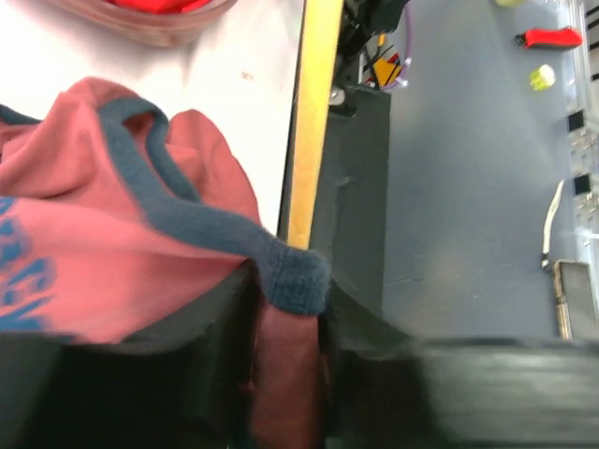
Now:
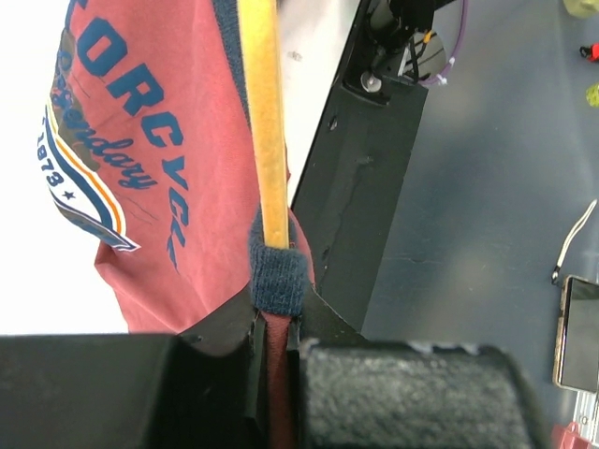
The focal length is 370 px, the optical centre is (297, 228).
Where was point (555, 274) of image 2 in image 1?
[545, 262]
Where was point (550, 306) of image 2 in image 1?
[547, 295]
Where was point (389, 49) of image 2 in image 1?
[345, 56]
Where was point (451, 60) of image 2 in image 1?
[407, 61]
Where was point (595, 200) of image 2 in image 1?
[562, 181]
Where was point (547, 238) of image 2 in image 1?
[528, 227]
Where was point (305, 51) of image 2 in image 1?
[255, 70]
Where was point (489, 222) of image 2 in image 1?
[476, 222]
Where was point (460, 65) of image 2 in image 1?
[414, 64]
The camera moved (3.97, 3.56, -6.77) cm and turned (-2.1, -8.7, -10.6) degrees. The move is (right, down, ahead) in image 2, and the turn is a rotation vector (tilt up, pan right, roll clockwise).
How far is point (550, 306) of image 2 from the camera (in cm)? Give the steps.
In image 1: (547, 295)
Lens distortion: small
Corrected for the turn = (547, 295) rotated by (2.1, 8.7, 10.6) degrees = (617, 344)
Shift in x = 617 − 550 = 67 px
Pixels from centre = 617 − 297 = 320 px
Depth = (focal length × move right − pixels from centre × move ahead) ÷ shift = (370 × 3.97 − 320 × (-6.77)) ÷ 67 = (1468.9 − (-2166.4)) ÷ 67 = 3635.3 ÷ 67 = 54.3 cm
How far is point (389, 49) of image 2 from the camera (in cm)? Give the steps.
In image 1: (345, 56)
Lens distortion: small
Corrected for the turn = (345, 56) rotated by (2.1, 8.7, 10.6) degrees = (439, 50)
Shift in x = 439 − 389 = 50 px
Pixels from centre = 439 − 297 = 142 px
Depth = (focal length × move right − pixels from centre × move ahead) ÷ shift = (370 × 3.97 − 142 × (-6.77)) ÷ 50 = (1468.9 − (-961.34)) ÷ 50 = 2430.24 ÷ 50 = 48.6 cm
